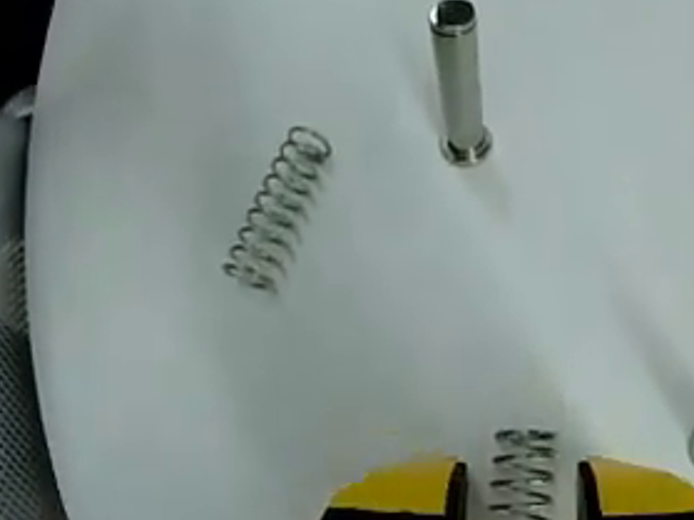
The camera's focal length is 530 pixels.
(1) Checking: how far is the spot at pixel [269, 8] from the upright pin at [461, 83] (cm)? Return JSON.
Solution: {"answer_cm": 13.1}
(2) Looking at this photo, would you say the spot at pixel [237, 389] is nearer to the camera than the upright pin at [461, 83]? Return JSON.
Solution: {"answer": false}
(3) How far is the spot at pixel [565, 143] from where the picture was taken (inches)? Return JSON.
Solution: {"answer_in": 6.1}
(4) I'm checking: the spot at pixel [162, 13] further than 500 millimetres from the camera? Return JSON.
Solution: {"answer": false}
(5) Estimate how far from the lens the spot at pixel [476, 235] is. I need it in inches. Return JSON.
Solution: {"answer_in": 6.0}
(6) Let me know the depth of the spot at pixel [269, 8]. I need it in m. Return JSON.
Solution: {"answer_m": 0.223}
